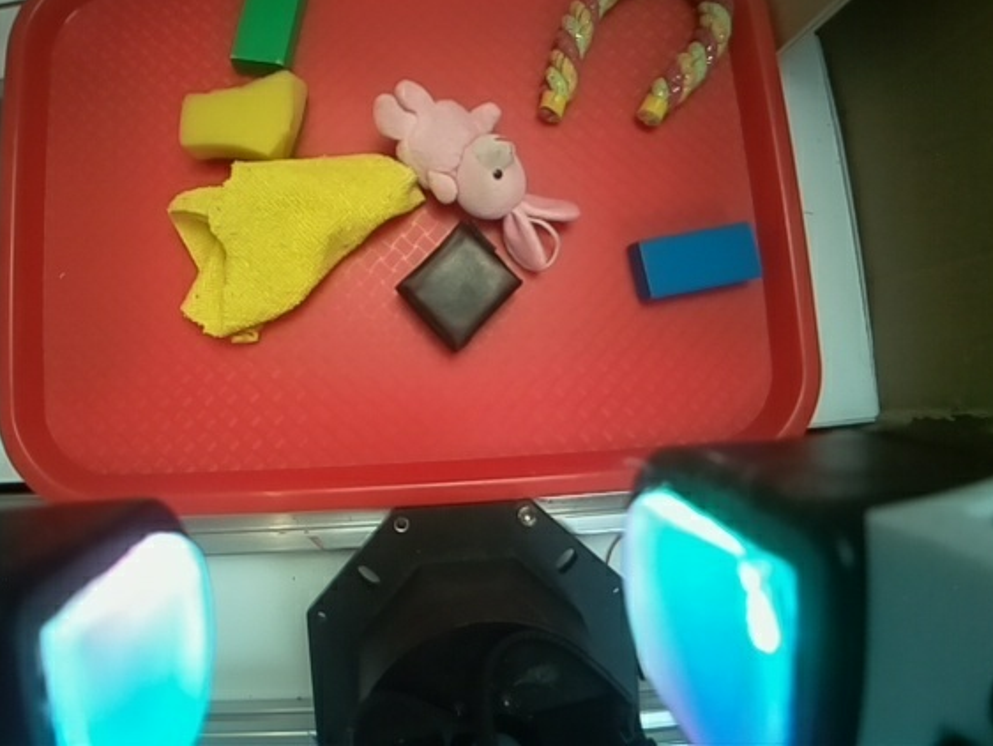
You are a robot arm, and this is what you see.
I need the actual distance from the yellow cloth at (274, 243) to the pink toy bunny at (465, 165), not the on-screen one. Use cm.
Straight line: 9.3 cm.

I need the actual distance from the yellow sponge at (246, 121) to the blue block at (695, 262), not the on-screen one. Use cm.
Straight line: 22.5 cm.

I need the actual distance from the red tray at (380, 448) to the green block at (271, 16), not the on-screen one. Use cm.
Straight line: 22.0 cm.

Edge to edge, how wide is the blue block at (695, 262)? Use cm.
Somewhere near 3.0 cm.

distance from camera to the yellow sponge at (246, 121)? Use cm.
The camera is 26.7 cm from the yellow sponge at (246, 121).

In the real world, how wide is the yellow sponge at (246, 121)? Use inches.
Just about 1.4 in.

